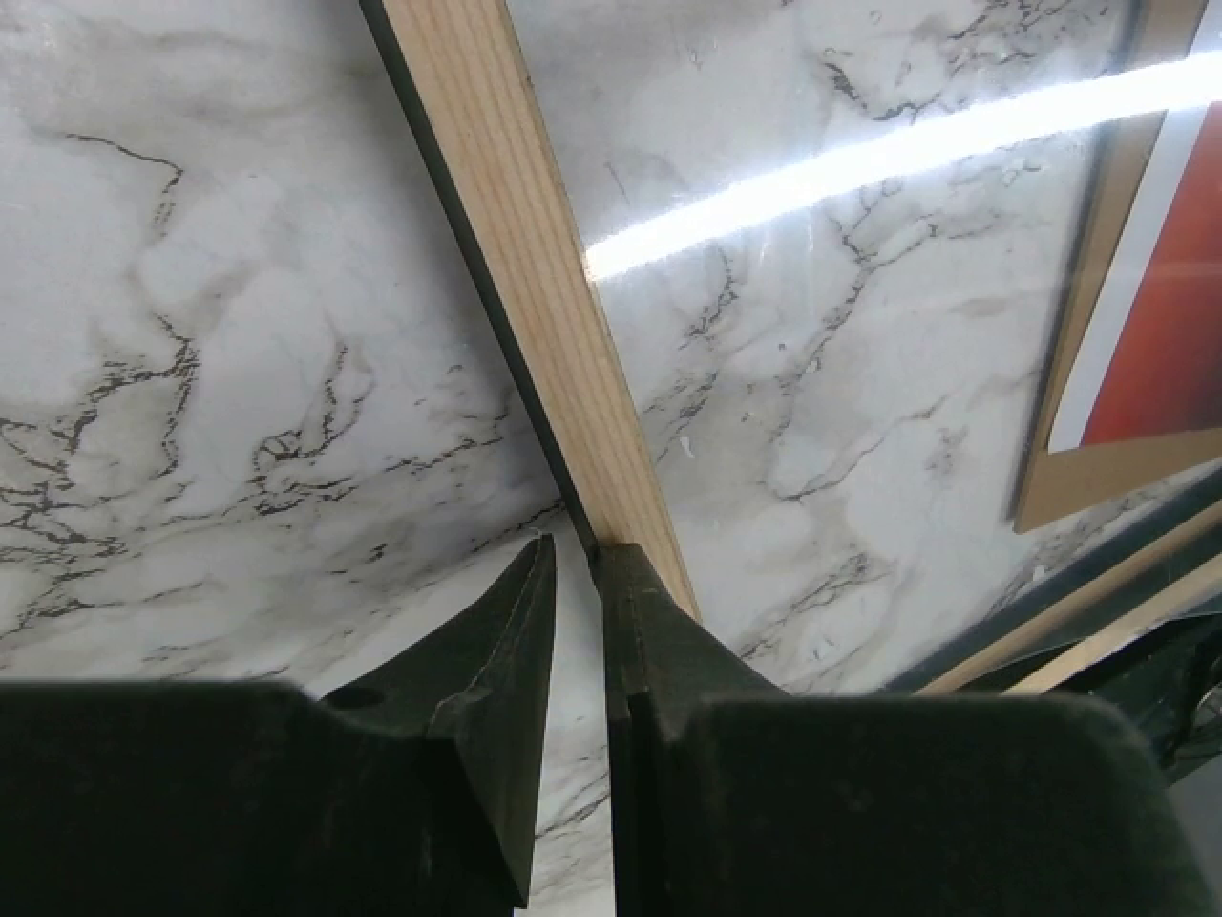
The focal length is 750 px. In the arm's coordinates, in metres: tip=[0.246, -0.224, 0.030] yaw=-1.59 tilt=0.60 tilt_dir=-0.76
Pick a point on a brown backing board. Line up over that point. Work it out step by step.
Brown backing board: pixel (1066, 482)
Where the gripper would land: (551, 519)
Error right in the picture ≈ 0.170 m
Error up in the picture ≈ -0.024 m (as if seen from straight overhead; perspective puts the point's pixel above the landing spot)
Picture right, in the arm's axes = (cos(yaw), sin(yaw)) = (cos(-1.59), sin(-1.59)) = (-0.019, -1.000)
Picture up, in the arm's axes = (-sin(yaw), cos(yaw)) = (1.000, -0.019)
Move = error right × picture right + error up × picture up = 0.170 × (-0.019, -1.000) + (-0.024) × (1.000, -0.019) = (-0.027, -0.170) m
Target = tip + move = (0.246, -0.224) + (-0.027, -0.170) = (0.219, -0.394) m
Distance to move = √((-0.027)² + (-0.170)²) = 0.172 m
Already lined up (within 0.02 m)? 0.172 ≥ 0.02, so no
